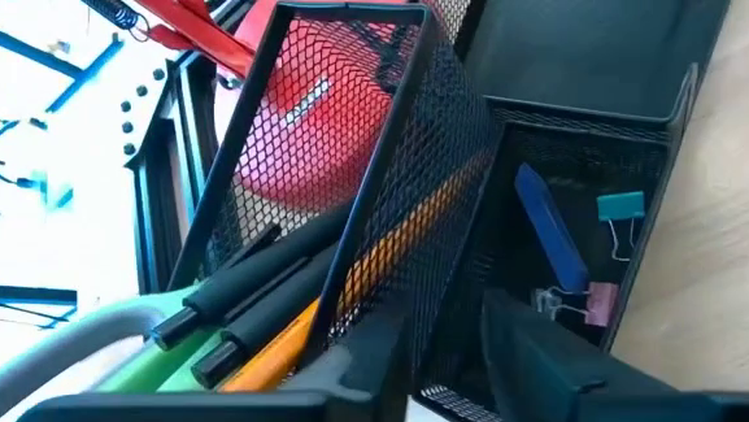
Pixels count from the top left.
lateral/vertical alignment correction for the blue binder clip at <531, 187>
3.6 centimetres to the right, 1.7 centimetres up
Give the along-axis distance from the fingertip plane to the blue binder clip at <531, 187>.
6.7 centimetres
